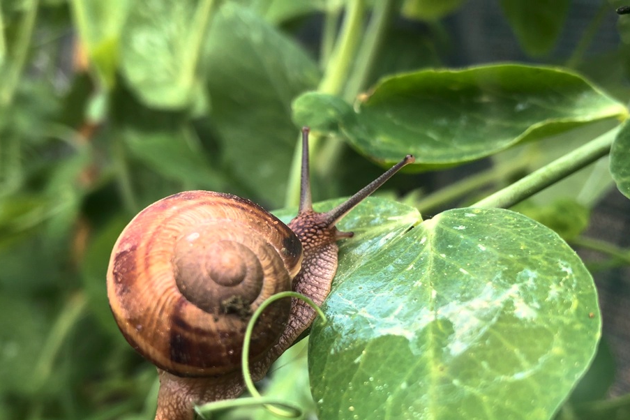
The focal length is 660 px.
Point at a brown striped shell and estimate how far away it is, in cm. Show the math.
Pixel: (201, 280)
Endpoints: (123, 335), (282, 222)
Apparent size = √((282 - 123)² + (335 - 222)²) = 195 px
Physical size ≈ 3.0 cm
Depth = focal length · physical size / apparent size = 660 · 3.0 / 195 = 10.2 cm
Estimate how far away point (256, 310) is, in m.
0.10
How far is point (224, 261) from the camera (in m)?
0.10
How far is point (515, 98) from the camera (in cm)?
11.1
